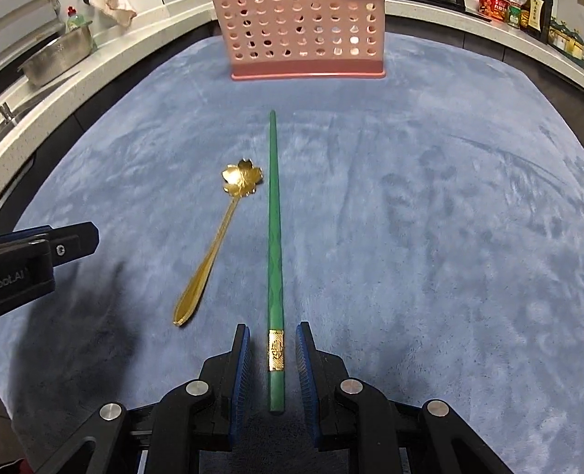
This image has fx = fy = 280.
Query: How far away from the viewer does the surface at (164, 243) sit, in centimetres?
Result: Approximately 17.5 cm.
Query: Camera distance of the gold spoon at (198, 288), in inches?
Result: Somewhere near 6.0 in.
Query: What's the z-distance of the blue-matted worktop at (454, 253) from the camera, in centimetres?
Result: Roughly 14.9 cm.
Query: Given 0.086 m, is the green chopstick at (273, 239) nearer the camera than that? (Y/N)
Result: N.
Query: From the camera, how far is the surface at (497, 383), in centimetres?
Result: It's 10.3 cm away.
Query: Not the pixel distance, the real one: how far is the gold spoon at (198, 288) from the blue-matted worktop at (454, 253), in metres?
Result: The distance is about 0.150 m.
